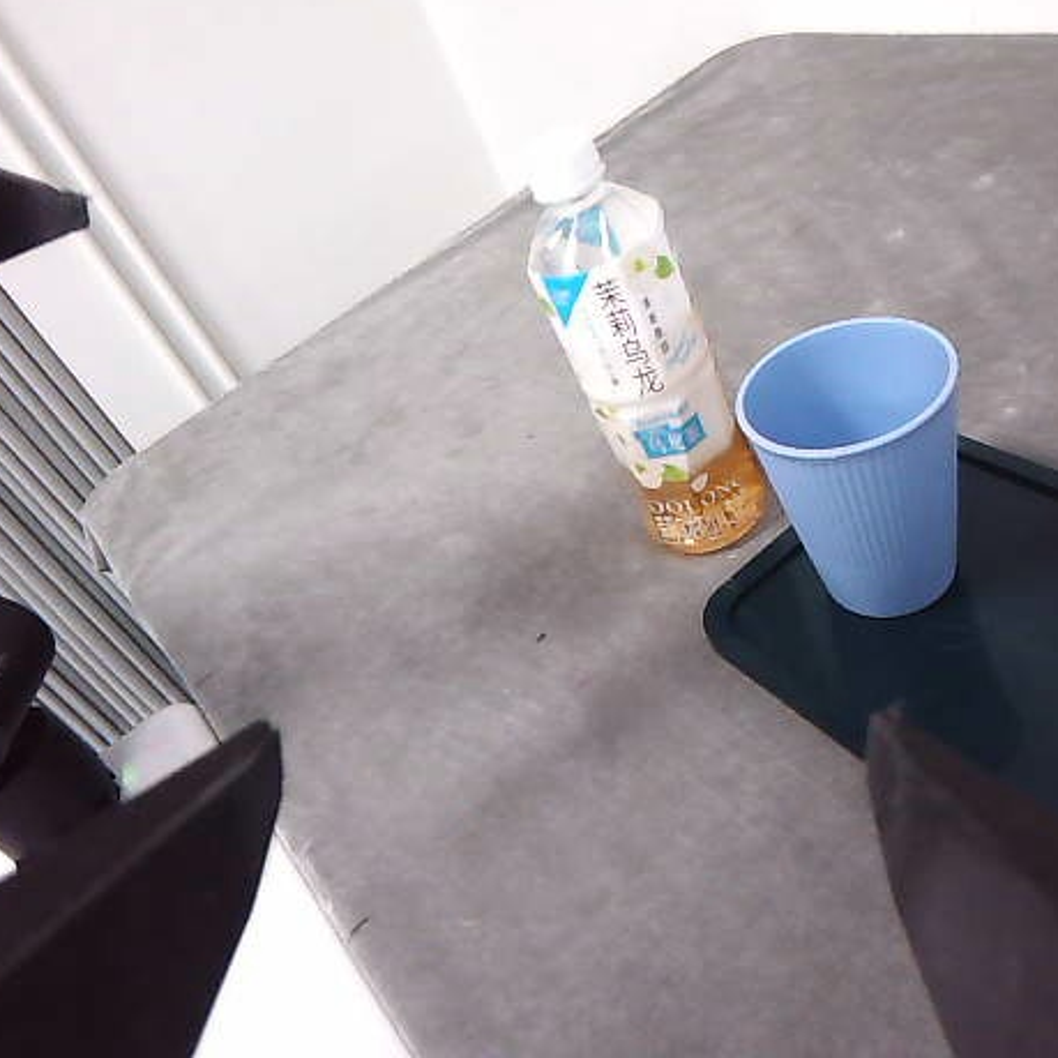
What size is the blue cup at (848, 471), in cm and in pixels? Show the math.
Actual size: about 11.9 cm
Endpoints: (848, 321), (848, 607)
Size in pixels = 607 - 321 = 286 px
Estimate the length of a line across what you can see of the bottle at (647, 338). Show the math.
Actual size: about 5.7 cm
Endpoints: (571, 368), (698, 319)
Size in pixels = sqrt((698 - 571)^2 + (368 - 319)^2) = 136 px
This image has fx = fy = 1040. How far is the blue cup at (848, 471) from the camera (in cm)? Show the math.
Depth = focal length * actual size / size in pixels = 1040 * 11.9 / 286 = 43.3 cm
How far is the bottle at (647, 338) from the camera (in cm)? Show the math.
Depth = focal length * actual size / size in pixels = 1040 * 5.7 / 136 = 43.6 cm
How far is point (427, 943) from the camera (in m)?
0.41
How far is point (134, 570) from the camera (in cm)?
70.7
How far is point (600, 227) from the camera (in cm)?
40.1
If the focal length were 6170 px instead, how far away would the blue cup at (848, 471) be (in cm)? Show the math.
Depth = focal length * actual size / size in pixels = 6170 * 11.9 / 286 = 256.7 cm
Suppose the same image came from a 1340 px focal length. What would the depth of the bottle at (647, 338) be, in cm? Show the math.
Depth = focal length * actual size / size in pixels = 1340 * 5.7 / 136 = 56.2 cm
